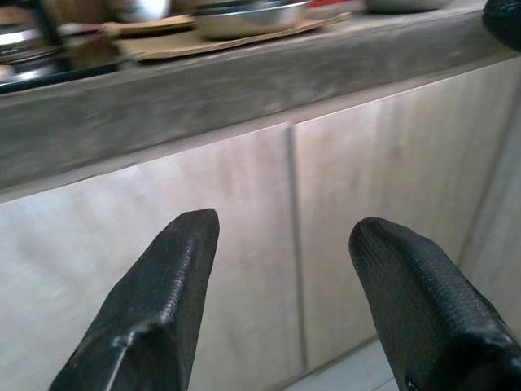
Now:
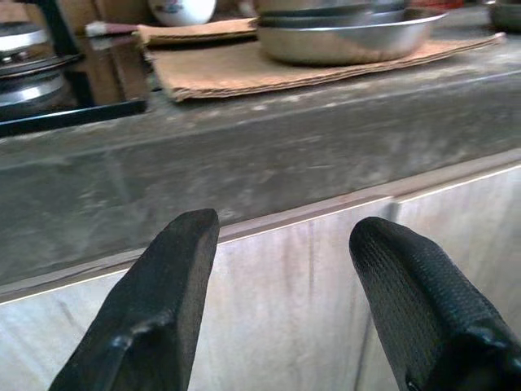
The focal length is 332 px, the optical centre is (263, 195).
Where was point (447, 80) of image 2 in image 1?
[310, 42]
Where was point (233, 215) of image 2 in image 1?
[181, 132]
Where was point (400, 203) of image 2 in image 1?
[295, 127]
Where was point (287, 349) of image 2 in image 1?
[236, 247]
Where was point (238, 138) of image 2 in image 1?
[178, 79]
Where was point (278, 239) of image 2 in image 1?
[213, 152]
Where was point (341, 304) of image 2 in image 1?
[270, 208]
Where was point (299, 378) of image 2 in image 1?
[250, 276]
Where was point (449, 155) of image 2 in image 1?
[322, 91]
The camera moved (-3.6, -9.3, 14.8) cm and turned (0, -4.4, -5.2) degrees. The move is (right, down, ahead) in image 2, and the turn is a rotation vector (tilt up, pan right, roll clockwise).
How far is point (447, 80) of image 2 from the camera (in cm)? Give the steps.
Match in image 1: (310, 42)
Lens distortion: small
With the camera's turn undone = (310, 42) rotated by (0, 4.4, 5.2) degrees = (350, 46)
Shift in x = 350 − 447 = -97 px
Pixels from centre = 350 − 263 = 87 px
Depth = (focal length × move right − pixels from centre × move ahead) ÷ shift = (332 × (-3.6) − 87 × 14.8) ÷ (-97) = (-1195.2 − 1287.6) ÷ (-97) = -2482.8 ÷ (-97) = 25.6 cm
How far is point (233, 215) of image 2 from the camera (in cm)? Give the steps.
Match in image 1: (181, 132)
Lens distortion: small
With the camera's turn undone = (181, 132) rotated by (0, 4.4, 5.2) degrees = (213, 127)
Shift in y = 127 − 215 = -88 px
Pixels from centre = 127 − 195 = -68 px
Depth = (focal length × move down − pixels from centre × move ahead) ÷ shift = (332 × (-9.3) − (-68) × 14.8) ÷ (-88) = (-3087.6 − (-1006.4)) ÷ (-88) = -2081.2 ÷ (-88) = 23.6 cm
